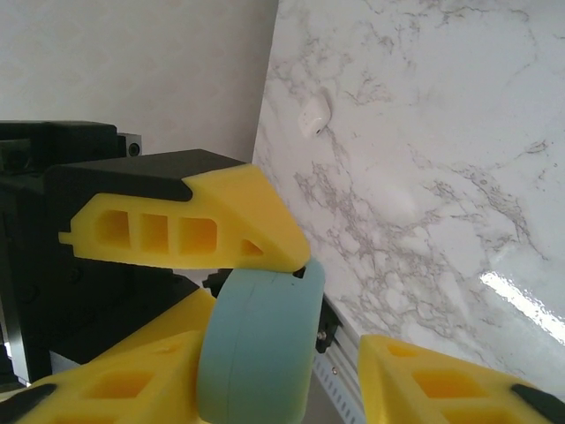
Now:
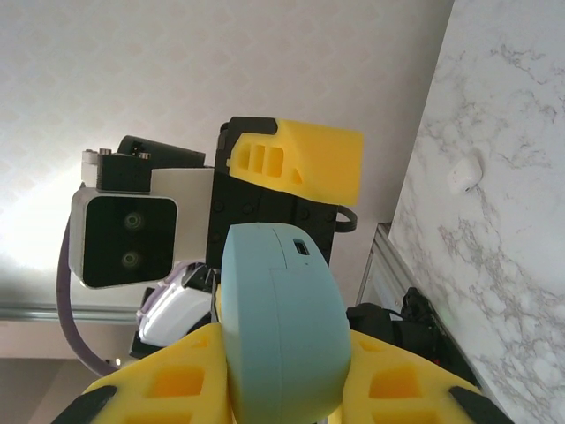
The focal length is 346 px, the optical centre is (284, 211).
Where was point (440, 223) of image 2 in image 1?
[295, 171]
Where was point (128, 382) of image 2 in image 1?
on the gripper
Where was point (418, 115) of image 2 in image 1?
[265, 57]
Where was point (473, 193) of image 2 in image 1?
[324, 135]
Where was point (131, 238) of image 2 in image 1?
moved
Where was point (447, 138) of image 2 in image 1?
[295, 79]
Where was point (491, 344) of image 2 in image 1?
[349, 283]
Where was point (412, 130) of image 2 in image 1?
[261, 74]
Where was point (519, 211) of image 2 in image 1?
[366, 149]
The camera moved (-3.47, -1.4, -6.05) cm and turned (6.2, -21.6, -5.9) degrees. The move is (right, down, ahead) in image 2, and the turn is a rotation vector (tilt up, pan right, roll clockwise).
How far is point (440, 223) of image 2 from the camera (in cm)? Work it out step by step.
Same point in image 1: (295, 171)
Lens distortion: small
With the camera's turn undone = (295, 171) rotated by (-6.2, 21.6, 5.9) degrees = (436, 216)
Parallax in y = 216 - 223 = -7 px, too small to triangulate
Depth by eye ≈ 55.9 cm
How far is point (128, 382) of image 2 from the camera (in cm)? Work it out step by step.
Same point in image 1: it moves with the camera, so can't triangulate
Depth by eye ≈ 6.4 cm
